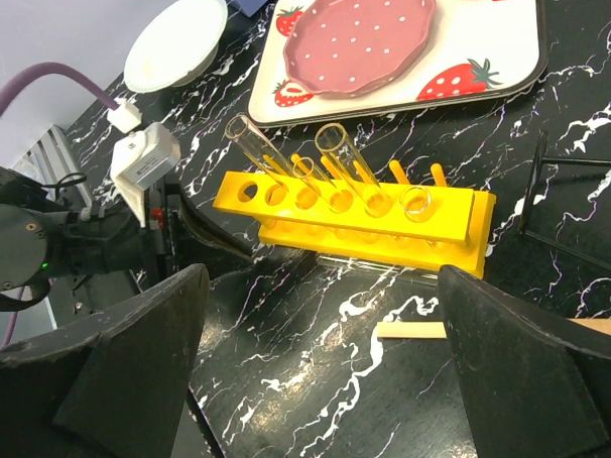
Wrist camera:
Which side of the image, right or left, is nearer to the strawberry-patterned plate at <485, 50>?
(A) left
(B) right
Answer: B
Which image direction, right or left, takes a centred tool toward the strawberry-patterned plate at <485, 50>?
(A) right
(B) left
Answer: A
